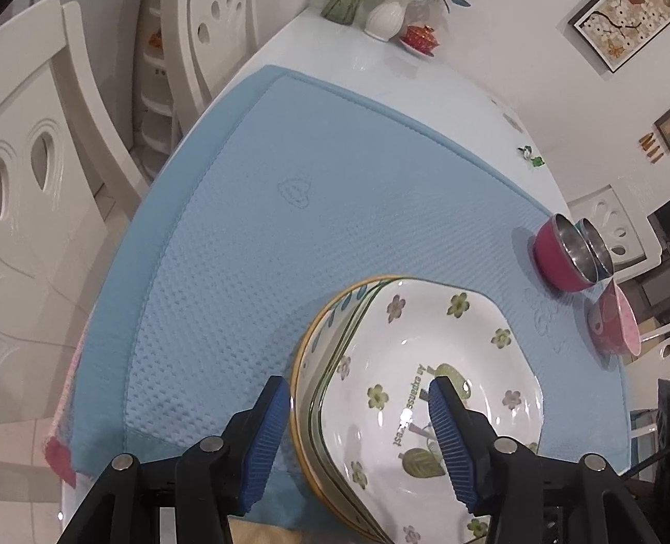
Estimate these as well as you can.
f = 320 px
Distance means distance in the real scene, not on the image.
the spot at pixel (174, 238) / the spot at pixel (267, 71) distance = 30.0 centimeters
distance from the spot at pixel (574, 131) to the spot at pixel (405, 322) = 127.1 centimeters
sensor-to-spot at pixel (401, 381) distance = 20.1 centimeters
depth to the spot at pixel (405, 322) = 21.2 centimeters
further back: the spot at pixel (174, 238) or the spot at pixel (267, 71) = the spot at pixel (267, 71)
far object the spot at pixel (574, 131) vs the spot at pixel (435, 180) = the spot at pixel (574, 131)
